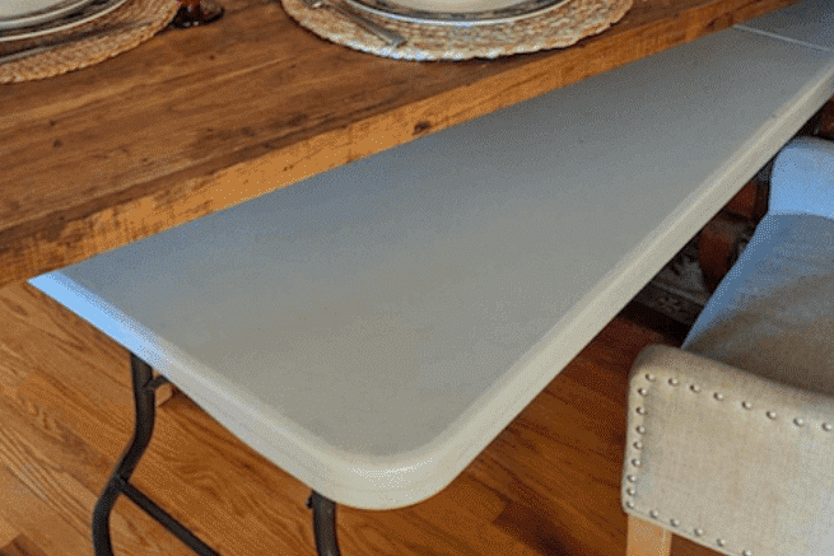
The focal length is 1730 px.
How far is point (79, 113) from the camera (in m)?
1.605
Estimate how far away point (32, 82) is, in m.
1.670
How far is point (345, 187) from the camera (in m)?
1.951
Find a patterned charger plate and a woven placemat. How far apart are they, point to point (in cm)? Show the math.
Patterned charger plate: at (490, 10), depth ≈ 176.0 cm
Woven placemat: at (464, 38), depth ≈ 172.1 cm
Gap in the image plane ≈ 4.2 cm
Depth gap = 176.0 − 172.1 = 3.9 cm
Distance = √(gap in the image plane² + depth gap²) = √(4.2² + 3.9²) = 5.7 cm
